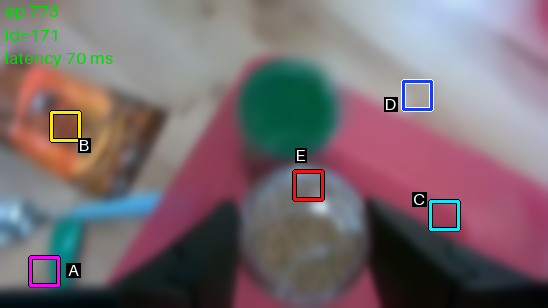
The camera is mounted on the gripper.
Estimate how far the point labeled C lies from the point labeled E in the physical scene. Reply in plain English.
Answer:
I get 18.1 cm.
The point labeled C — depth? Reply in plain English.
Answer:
Around 23.7 cm.
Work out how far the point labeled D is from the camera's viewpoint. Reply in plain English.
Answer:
26.1 cm, roughly.
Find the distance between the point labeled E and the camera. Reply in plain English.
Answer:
It's about 9.7 cm away.
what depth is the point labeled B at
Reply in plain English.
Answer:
24.4 cm or so.
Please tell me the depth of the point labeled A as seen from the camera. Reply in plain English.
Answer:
23.0 cm from the camera.
